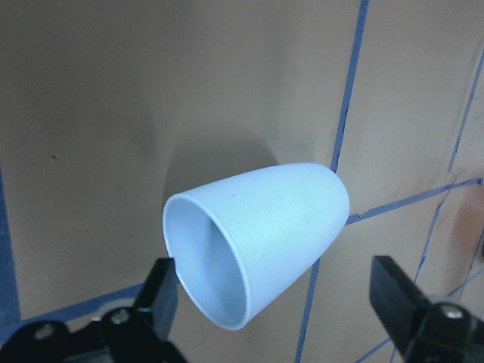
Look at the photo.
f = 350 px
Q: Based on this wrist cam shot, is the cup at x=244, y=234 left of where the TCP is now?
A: yes
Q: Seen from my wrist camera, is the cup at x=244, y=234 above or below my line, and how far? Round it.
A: up by 0.01 metres
